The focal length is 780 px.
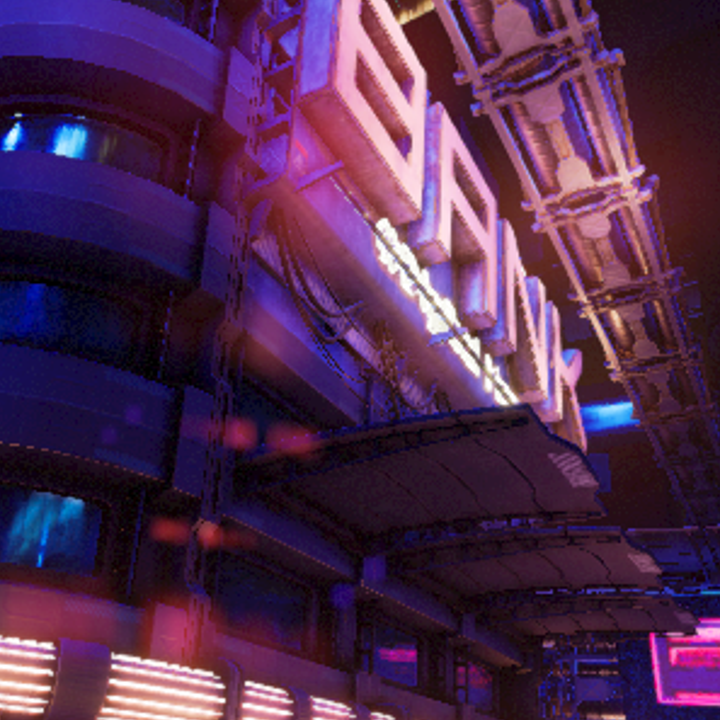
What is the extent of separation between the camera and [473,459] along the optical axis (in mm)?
10928

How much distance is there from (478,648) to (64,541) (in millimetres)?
13101

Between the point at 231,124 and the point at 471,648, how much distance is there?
44.3 feet

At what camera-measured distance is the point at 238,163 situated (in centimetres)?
1274

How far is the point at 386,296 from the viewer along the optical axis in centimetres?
1488

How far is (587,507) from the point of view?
12.3 meters

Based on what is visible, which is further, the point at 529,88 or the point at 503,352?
the point at 529,88

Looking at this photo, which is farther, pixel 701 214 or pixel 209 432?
pixel 701 214

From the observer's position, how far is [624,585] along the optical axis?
54.1 feet

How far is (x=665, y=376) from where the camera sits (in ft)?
105

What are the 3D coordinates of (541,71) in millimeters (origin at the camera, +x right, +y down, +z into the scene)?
(3955, -6478, 20586)

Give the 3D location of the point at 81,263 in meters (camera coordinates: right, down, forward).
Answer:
(-3.87, -1.31, 10.54)

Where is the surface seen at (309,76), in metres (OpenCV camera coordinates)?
(-0.92, -4.24, 12.90)

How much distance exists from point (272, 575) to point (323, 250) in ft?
18.2

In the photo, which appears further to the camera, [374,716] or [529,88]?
[529,88]

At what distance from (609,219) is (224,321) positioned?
17.1 m

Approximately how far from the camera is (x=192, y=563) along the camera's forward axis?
9.65 metres

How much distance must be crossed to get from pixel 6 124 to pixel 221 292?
4.40 meters

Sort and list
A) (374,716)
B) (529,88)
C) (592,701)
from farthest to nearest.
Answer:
(592,701) → (529,88) → (374,716)

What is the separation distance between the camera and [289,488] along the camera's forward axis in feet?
39.0

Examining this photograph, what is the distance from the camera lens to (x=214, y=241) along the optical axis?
11.6 metres

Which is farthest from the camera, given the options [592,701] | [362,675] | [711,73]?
[711,73]

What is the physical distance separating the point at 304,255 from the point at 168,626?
275 inches
